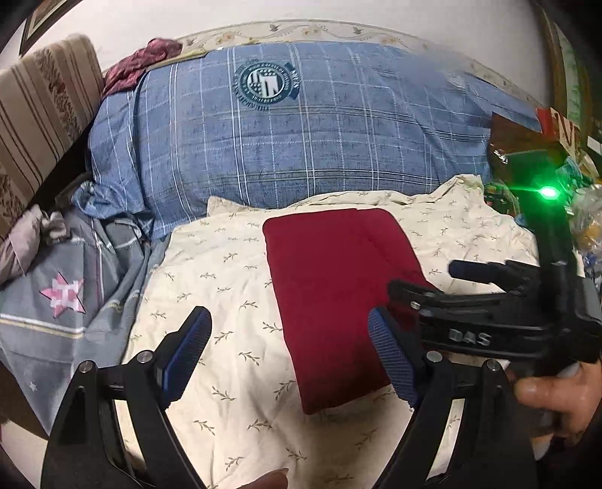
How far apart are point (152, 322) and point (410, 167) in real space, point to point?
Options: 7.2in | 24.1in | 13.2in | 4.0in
24.1in

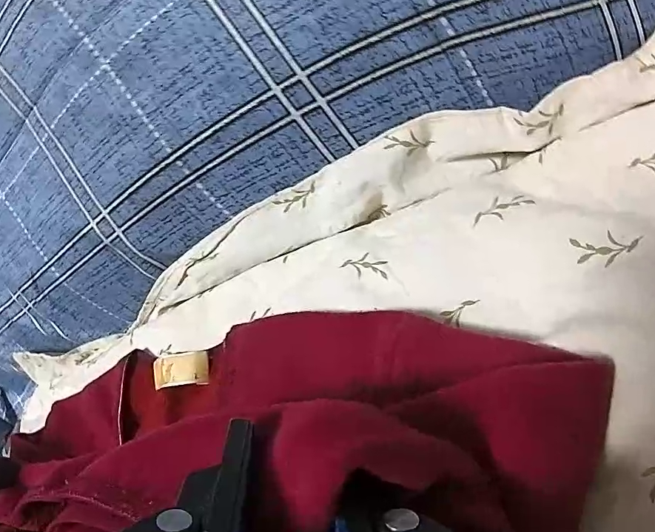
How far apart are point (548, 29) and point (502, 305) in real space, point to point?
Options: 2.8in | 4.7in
4.7in

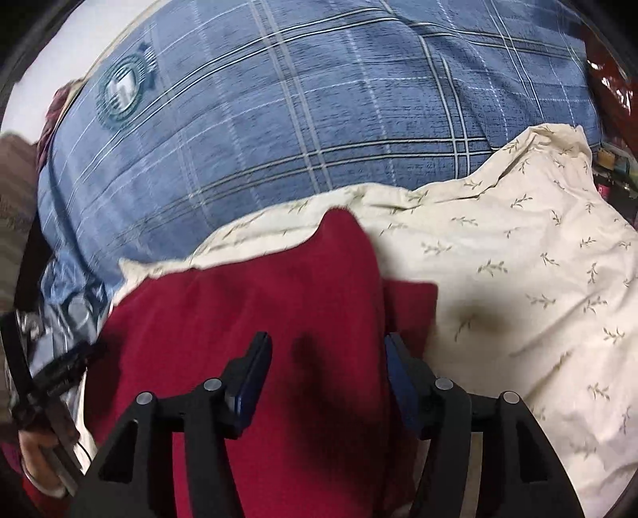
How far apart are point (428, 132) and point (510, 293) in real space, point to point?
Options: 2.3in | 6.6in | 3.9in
6.6in

